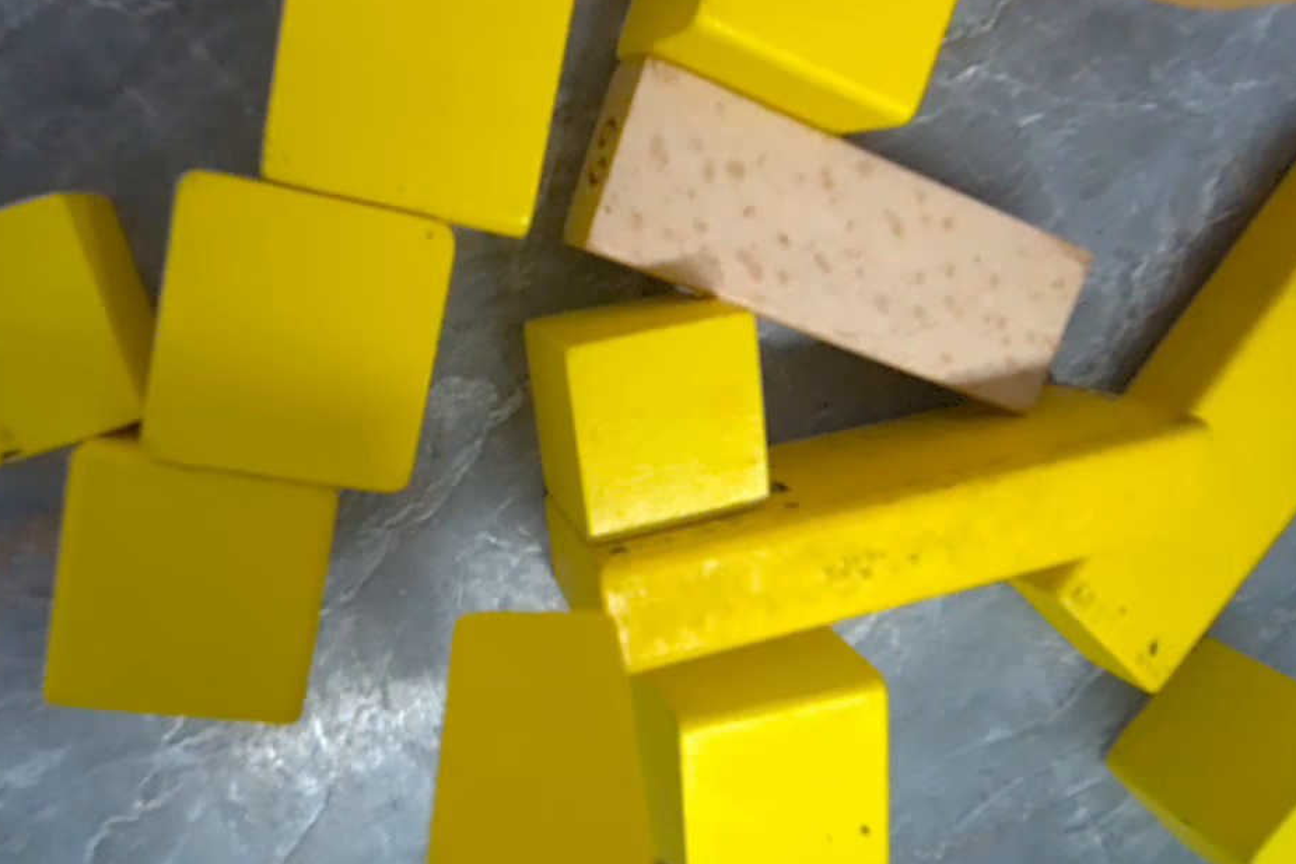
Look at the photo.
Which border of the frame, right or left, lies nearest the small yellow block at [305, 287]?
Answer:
left
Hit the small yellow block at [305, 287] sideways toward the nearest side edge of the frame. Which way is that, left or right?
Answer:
left
